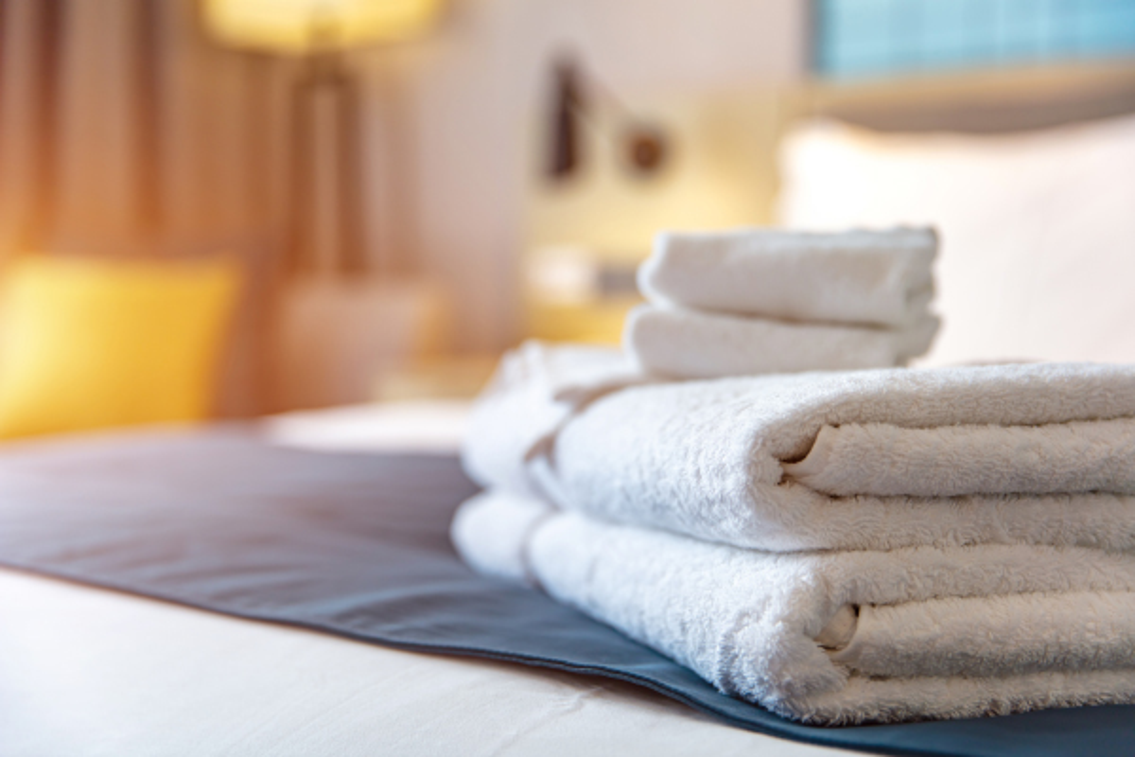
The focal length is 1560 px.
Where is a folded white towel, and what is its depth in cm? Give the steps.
Position in the image: (763, 343)
Edges: (623, 343), (929, 347)
Size in the image = sqrt((929 - 623)**2 + (347 - 343)**2) = 306 px
Physical size ~ 18.2 cm
Depth = focal length * physical size / size in the image = 1560 * 18.2 / 306 = 92.8 cm
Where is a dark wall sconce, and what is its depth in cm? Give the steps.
Position in the image: (583, 114)
Edges: (553, 101), (663, 165)
Size in the image = sqrt((663 - 553)**2 + (165 - 101)**2) = 127 px
Physical size ~ 19.3 cm
Depth = focal length * physical size / size in the image = 1560 * 19.3 / 127 = 237.1 cm
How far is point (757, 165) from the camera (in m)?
2.182
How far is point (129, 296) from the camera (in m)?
2.116
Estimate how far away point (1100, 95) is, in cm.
178.5
